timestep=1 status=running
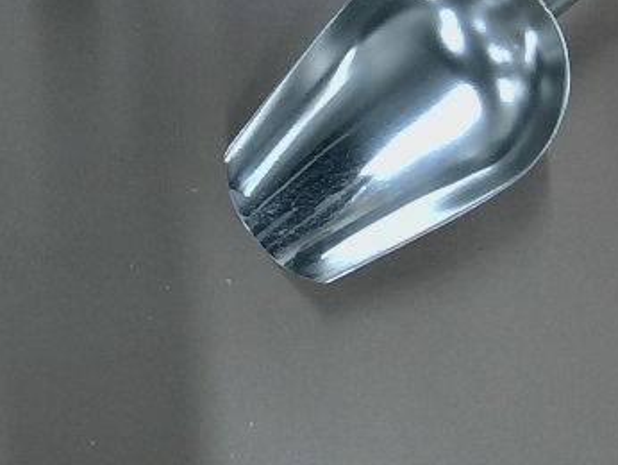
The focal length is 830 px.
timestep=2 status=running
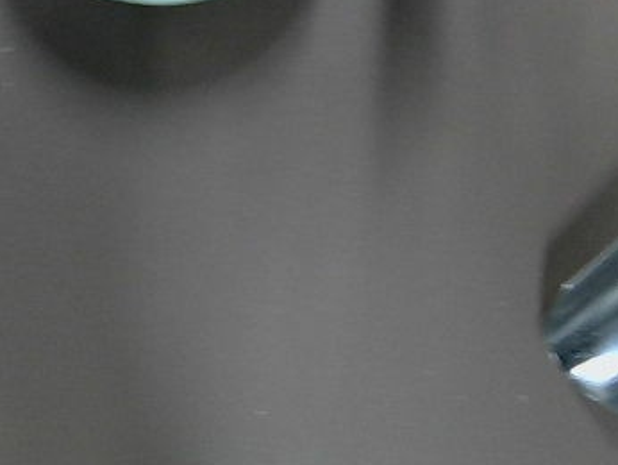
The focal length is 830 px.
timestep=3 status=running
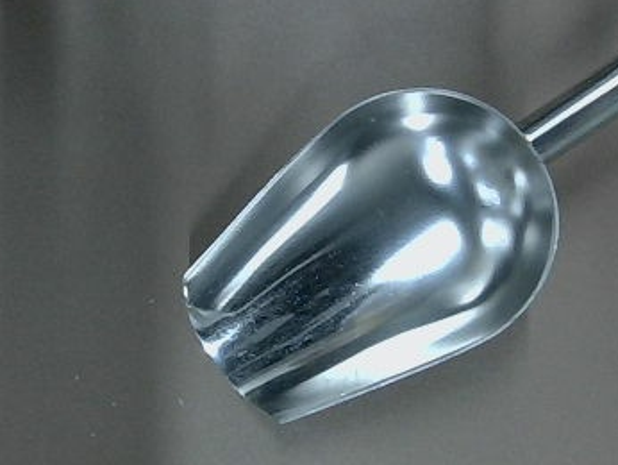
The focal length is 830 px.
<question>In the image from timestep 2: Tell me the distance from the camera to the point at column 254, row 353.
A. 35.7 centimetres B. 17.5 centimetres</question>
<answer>A</answer>
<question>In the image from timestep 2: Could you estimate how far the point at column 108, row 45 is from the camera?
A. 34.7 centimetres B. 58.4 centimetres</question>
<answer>A</answer>
